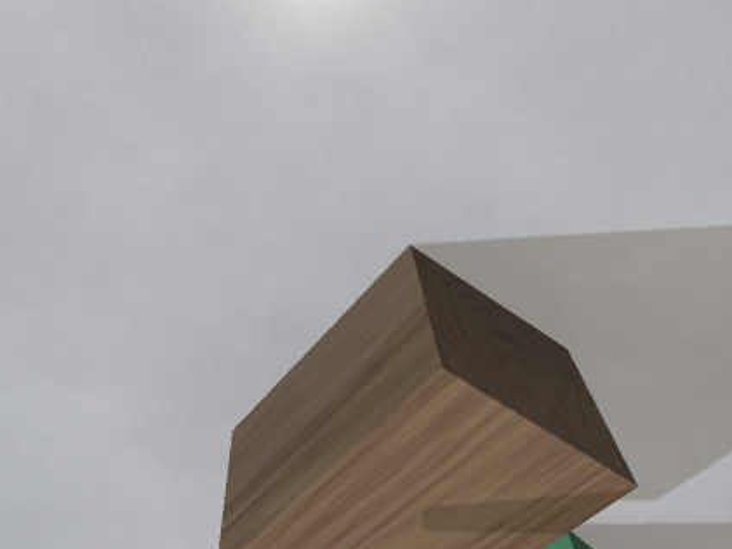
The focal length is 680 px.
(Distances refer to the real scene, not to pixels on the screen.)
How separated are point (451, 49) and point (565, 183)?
3.5 centimetres

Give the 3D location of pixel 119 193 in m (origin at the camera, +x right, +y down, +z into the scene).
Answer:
(-0.048, -0.016, 0.126)

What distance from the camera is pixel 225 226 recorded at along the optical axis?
0.434ft

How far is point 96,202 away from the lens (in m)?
0.127

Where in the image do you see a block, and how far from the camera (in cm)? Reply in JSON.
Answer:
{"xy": [416, 449], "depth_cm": 11.7}

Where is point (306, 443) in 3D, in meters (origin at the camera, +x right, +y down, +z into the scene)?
(-0.011, 0.032, 0.130)

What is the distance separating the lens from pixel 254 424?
0.154m

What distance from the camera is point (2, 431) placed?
158 millimetres

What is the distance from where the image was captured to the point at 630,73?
0.123 m

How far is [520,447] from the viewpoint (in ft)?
0.388

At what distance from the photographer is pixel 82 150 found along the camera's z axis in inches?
4.76

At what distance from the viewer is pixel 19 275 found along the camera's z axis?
135 mm
